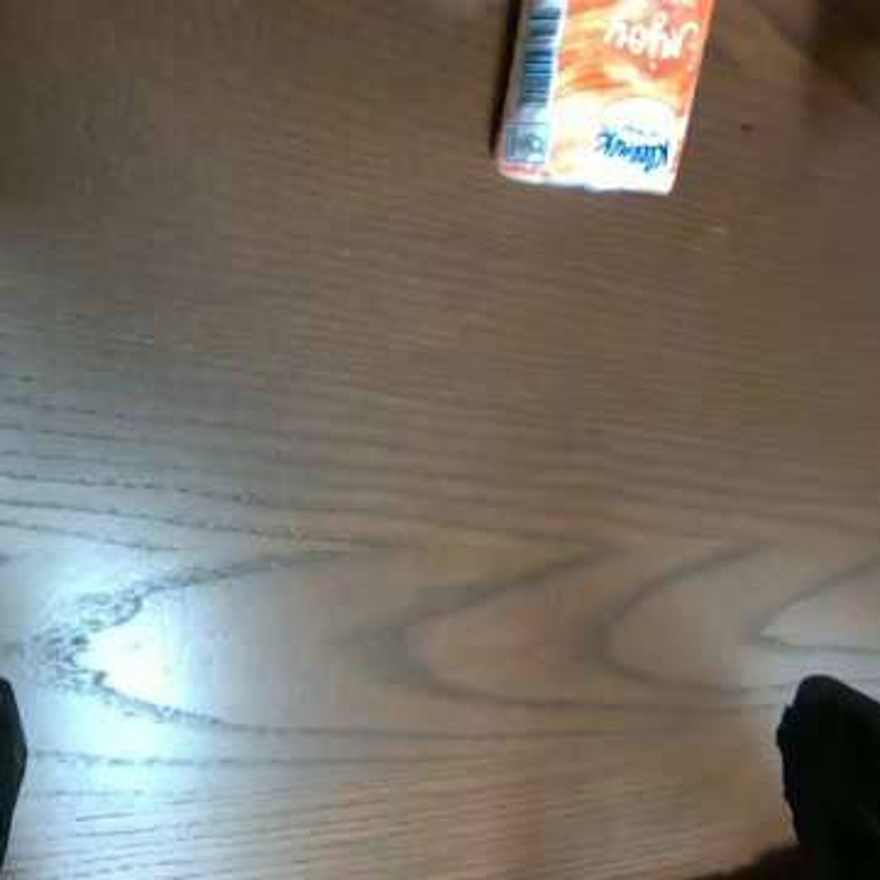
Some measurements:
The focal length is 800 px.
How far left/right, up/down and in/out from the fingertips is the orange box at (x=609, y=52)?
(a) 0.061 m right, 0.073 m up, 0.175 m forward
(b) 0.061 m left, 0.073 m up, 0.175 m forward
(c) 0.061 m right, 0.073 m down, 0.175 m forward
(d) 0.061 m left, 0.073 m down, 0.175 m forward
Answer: (a)
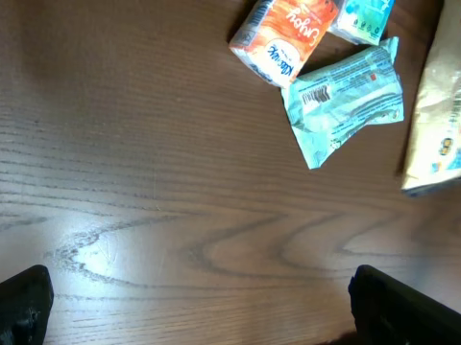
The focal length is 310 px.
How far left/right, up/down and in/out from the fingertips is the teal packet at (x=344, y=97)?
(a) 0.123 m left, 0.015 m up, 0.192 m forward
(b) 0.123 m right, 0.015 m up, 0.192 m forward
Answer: (b)
